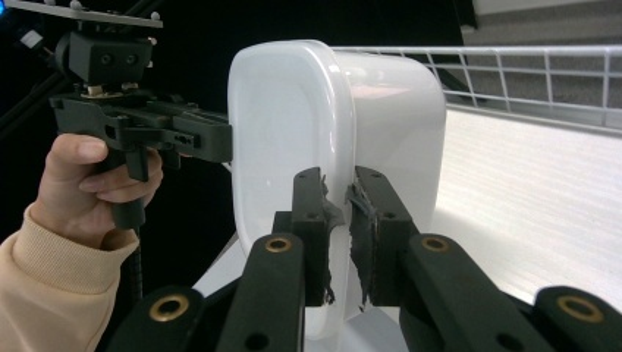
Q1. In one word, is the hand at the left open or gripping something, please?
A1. Gripping

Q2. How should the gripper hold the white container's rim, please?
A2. Gently but firmly, without squeezing too hard.

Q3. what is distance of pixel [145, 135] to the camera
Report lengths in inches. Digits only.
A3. 7.8

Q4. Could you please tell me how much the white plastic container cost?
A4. I'm afraid the photo can't show what it cost.

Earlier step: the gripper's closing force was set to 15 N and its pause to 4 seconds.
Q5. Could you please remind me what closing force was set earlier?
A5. It was 15 N.

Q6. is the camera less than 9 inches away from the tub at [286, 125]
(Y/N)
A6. Y

